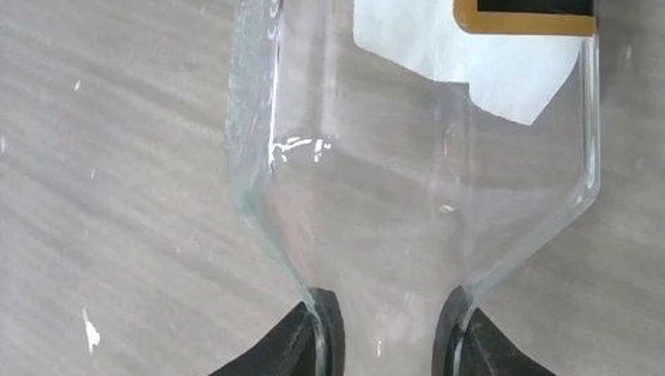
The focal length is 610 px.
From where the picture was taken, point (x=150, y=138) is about 30 centimeters away.
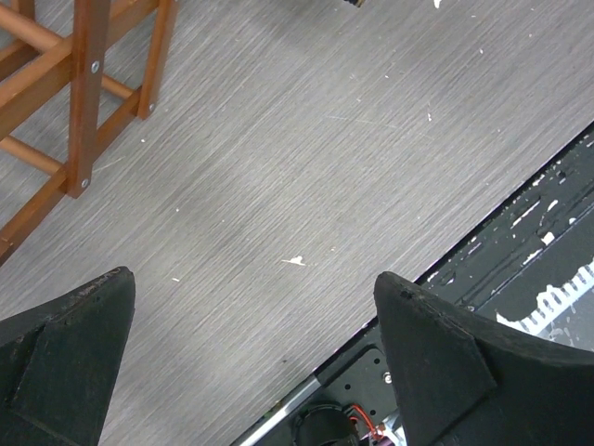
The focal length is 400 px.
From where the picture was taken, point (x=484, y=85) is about 41 centimeters away.
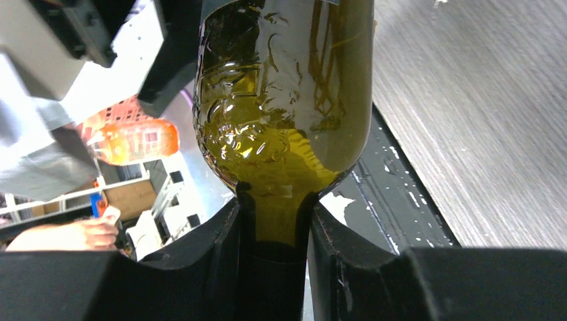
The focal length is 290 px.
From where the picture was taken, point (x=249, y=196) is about 11 centimeters away.
